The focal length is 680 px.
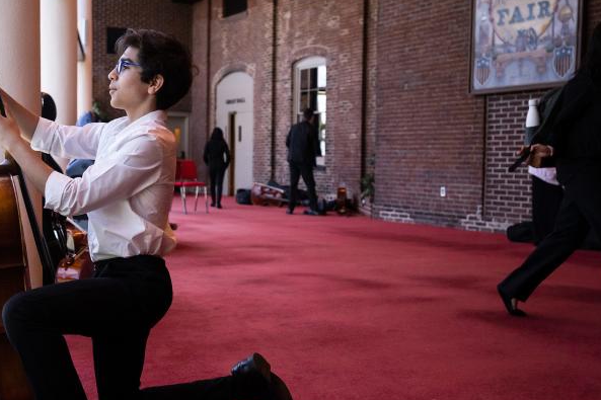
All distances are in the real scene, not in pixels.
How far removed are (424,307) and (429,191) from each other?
5.36 m

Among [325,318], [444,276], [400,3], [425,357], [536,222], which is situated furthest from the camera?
[400,3]

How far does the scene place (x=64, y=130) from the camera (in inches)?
84.9

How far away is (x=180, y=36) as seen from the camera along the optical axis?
1566 centimetres

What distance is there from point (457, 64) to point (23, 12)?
21.5 feet

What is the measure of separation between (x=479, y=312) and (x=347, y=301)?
0.76 metres

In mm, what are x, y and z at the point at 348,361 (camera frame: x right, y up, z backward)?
(199, -685, -2964)

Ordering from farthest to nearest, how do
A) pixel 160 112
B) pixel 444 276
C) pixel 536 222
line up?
pixel 536 222
pixel 444 276
pixel 160 112

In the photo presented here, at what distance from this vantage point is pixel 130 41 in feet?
6.39

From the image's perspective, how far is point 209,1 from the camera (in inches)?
591

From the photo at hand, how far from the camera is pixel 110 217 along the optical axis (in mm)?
1845

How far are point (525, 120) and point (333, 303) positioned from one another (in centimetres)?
487

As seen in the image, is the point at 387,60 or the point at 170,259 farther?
the point at 387,60

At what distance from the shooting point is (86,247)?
150 inches

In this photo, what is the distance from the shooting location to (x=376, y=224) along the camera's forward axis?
9.43 metres

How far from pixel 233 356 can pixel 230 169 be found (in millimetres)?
11922

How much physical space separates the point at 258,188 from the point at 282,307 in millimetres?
8548

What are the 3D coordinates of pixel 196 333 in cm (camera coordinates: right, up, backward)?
(-51, -65, -330)

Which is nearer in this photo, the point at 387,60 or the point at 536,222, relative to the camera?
the point at 536,222

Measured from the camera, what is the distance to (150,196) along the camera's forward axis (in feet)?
6.12

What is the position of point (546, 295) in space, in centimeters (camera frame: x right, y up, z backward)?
(155, -60, -452)

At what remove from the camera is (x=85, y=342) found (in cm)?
310

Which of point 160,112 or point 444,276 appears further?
point 444,276
